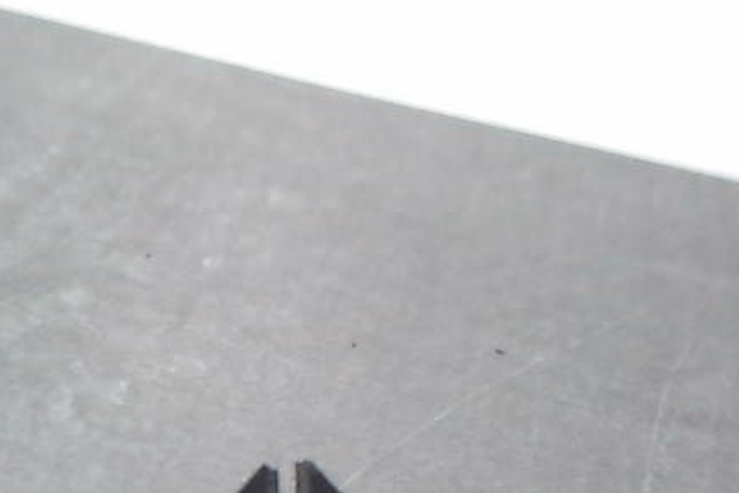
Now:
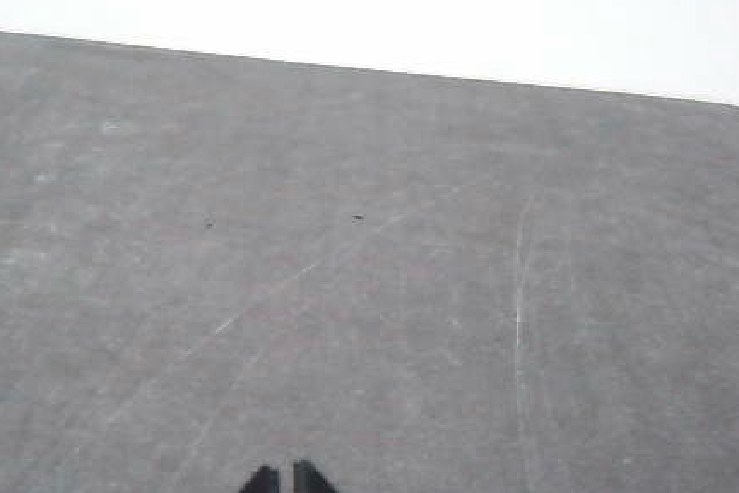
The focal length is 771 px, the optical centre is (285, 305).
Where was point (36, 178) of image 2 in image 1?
[204, 262]
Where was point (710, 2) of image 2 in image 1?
out of view
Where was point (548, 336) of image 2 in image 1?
out of view
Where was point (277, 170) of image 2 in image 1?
[429, 276]
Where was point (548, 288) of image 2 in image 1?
[679, 480]
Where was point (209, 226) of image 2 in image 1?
[354, 346]
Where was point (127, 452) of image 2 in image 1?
out of view
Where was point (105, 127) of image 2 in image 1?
[272, 198]
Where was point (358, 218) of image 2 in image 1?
[500, 353]
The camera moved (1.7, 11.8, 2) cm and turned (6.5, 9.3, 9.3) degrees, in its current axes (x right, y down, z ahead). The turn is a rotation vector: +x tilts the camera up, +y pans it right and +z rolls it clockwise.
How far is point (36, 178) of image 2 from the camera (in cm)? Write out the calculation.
In image 1: (204, 262)
Lens distortion: small
Corrected for the turn = (204, 262) rotated by (-6.5, -9.3, -9.3) degrees = (75, 374)
Parallax in y = 374 − 178 = 196 px
Pixels from centre = 374 − 305 = 69 px
Depth = (focal length × move down − pixels from centre × move ahead) ÷ parallax = (771 × 11.8 − 69 × 2) ÷ 196 = (9097.8 − 138) ÷ 196 = 8959.8 ÷ 196 = 45.7 cm
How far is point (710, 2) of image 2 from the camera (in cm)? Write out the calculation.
In image 1: out of view, so can't triangulate
Estimated depth ≈ 65.3 cm
